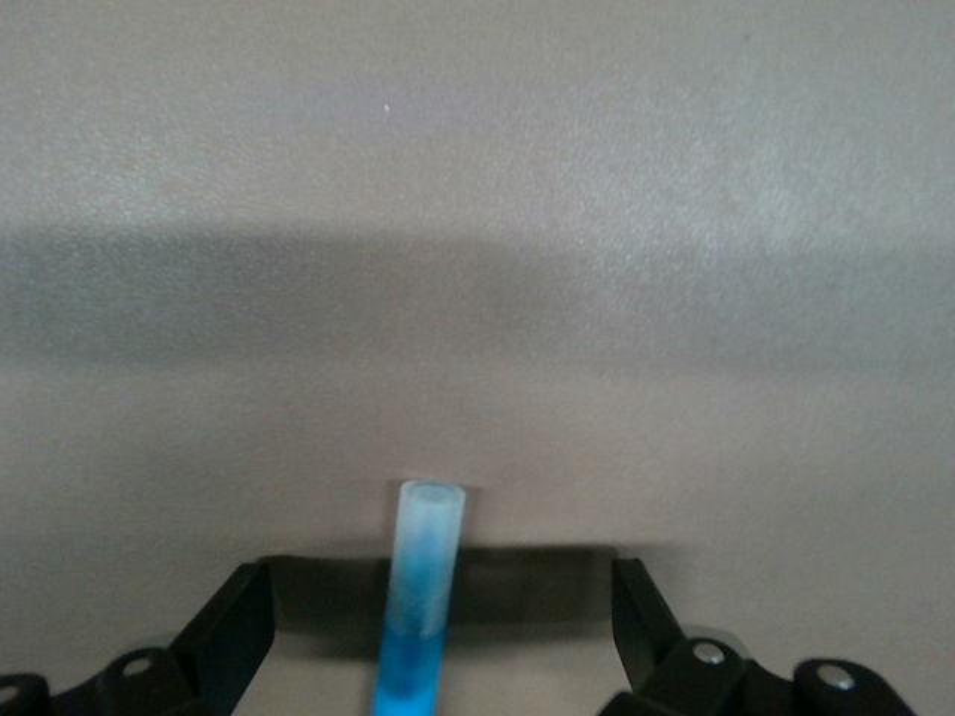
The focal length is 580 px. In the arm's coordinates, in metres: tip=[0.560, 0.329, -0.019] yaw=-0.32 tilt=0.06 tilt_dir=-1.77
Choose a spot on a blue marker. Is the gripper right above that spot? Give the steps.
Blue marker: pixel (433, 506)
Going straight down, the gripper lands at: (442, 570)
Offset right in the image ≈ 0.000 m
Offset up in the image ≈ 0.031 m
Image right, in the arm's axes = (cos(yaw), sin(yaw)) = (cos(-0.32), sin(-0.32)) = (0.949, -0.315)
Image up, in the arm's axes = (-sin(yaw), cos(yaw)) = (0.315, 0.949)
Move = offset right × image right + offset up × image up = 0.000 × (0.949, -0.315) + 0.031 × (0.315, 0.949) = (0.010, 0.029) m
New position = tip + move = (0.560, 0.329) + (0.010, 0.029) = (0.570, 0.358) m
Length of the move = √(0.010² + 0.029²) = 0.031 m
Lined up (within 0.02 m)? 0.031 ≥ 0.02, so no
